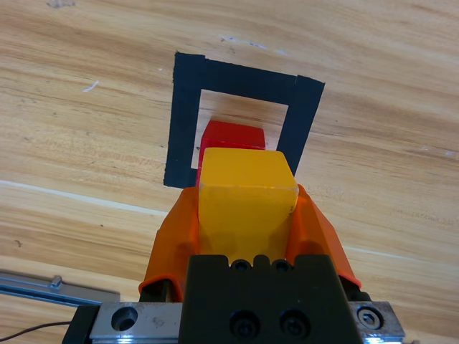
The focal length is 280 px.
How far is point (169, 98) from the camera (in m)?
0.201
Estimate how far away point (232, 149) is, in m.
0.141
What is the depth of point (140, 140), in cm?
21.7
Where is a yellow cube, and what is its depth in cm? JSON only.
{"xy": [247, 185], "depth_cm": 11.5}
